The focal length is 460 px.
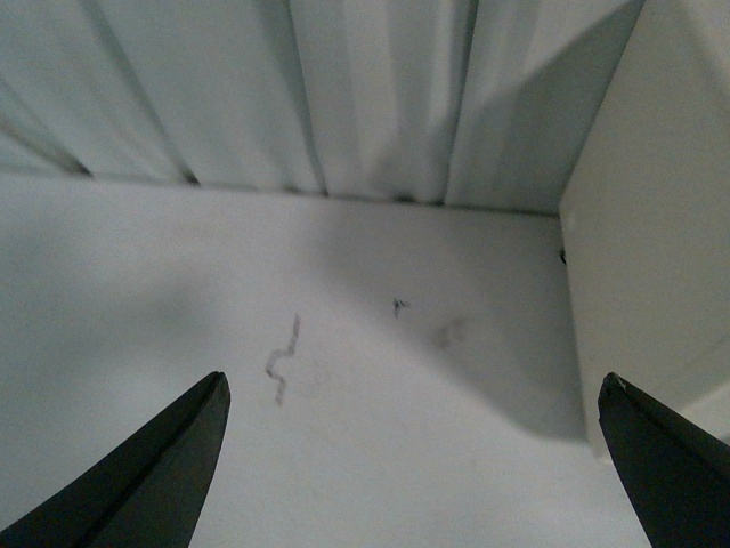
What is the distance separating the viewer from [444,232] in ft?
1.308

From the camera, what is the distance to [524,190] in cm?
37.3

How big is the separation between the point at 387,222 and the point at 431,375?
149 mm

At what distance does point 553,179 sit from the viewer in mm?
359

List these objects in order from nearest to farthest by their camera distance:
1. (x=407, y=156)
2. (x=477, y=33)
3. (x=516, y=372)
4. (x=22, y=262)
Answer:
(x=477, y=33)
(x=516, y=372)
(x=407, y=156)
(x=22, y=262)

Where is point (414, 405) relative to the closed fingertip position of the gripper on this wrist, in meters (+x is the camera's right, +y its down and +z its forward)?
(0.025, 0.065, 0.212)

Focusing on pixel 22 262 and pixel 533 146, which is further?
pixel 22 262

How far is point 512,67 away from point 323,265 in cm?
20.4

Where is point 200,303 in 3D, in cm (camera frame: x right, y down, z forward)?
(-13.6, 1.8, 37.5)

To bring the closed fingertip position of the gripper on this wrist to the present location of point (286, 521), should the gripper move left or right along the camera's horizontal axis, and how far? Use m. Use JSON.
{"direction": "left", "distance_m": 0.057}

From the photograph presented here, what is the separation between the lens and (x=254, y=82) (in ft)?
1.051

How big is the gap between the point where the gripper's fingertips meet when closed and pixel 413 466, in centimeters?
21.4

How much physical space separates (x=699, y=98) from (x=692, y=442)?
16.2 cm

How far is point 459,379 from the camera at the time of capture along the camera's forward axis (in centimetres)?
32.2

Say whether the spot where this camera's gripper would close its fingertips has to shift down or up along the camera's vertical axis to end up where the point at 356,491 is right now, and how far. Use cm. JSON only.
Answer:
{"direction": "down", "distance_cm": 11.1}

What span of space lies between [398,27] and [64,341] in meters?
0.342

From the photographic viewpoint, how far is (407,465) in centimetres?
29.2

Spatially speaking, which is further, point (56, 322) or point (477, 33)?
point (56, 322)

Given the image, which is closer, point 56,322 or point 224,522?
point 224,522

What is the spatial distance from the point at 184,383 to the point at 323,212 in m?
0.188

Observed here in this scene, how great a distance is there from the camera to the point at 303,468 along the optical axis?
0.967 ft

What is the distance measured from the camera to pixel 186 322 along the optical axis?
365 millimetres

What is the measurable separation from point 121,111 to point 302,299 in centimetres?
21.0

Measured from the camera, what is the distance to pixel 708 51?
0.186m

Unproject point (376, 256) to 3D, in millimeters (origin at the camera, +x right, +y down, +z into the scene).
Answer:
(10, -21, 389)

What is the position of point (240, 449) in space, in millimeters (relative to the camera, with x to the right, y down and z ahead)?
(-84, 113, 305)

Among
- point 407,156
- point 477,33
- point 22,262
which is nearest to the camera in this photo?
point 477,33
